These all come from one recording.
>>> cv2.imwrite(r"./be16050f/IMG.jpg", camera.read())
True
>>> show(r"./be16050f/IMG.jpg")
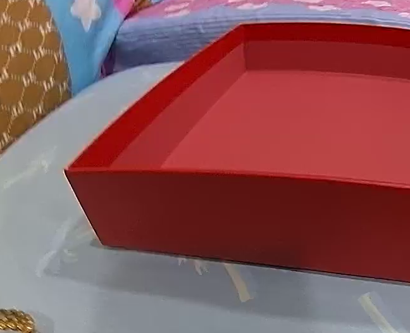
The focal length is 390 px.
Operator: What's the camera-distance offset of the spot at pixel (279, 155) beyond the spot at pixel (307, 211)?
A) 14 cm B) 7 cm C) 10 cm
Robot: C
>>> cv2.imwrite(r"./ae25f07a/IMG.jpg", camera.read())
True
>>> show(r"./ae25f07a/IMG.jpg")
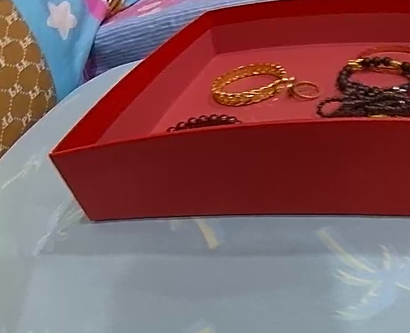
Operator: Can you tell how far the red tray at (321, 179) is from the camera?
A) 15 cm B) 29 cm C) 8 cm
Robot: A
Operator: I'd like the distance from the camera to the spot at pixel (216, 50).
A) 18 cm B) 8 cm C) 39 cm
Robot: C
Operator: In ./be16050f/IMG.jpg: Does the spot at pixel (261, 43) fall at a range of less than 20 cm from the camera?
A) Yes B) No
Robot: B
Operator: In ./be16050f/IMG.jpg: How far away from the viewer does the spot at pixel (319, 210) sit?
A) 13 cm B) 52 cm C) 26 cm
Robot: A
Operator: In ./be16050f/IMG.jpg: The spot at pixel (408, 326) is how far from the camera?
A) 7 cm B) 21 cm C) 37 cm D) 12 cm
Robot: D
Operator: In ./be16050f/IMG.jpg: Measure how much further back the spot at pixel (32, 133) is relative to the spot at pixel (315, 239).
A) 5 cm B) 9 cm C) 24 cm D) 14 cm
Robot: C
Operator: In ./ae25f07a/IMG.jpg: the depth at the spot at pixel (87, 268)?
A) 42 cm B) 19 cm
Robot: B
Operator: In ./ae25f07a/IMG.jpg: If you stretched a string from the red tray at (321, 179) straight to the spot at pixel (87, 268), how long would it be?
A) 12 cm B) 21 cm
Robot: A
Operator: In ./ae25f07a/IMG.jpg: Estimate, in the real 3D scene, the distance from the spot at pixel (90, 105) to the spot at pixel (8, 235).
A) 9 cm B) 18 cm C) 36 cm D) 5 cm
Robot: B
